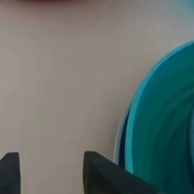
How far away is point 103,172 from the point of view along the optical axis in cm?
8.8

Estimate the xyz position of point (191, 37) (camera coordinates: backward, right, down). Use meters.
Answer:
(-0.314, 0.082, -0.053)

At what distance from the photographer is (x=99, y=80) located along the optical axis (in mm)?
247

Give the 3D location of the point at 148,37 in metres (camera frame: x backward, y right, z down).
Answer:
(-0.299, 0.043, -0.052)

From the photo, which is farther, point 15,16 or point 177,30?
point 177,30

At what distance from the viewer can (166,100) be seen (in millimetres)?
208

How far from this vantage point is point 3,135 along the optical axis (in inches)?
7.55

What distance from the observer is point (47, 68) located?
0.241 m

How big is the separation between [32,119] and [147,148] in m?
0.075

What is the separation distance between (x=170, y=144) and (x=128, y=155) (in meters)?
0.046

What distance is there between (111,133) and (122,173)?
0.129 meters

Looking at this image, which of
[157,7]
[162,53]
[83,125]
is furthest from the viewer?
[157,7]

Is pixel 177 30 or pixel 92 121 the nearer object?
pixel 92 121

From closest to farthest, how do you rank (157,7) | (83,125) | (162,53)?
(83,125) < (162,53) < (157,7)

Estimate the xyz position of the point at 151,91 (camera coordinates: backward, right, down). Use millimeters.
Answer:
(-199, 31, -3)

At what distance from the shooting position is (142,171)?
6.68 inches

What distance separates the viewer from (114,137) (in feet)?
0.708

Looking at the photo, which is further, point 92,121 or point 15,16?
point 15,16

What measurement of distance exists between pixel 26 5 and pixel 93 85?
108 millimetres

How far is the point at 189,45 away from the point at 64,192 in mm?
130

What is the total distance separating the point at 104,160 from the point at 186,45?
0.151 meters

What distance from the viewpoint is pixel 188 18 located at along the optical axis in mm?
333

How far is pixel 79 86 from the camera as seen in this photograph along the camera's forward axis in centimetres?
23.7
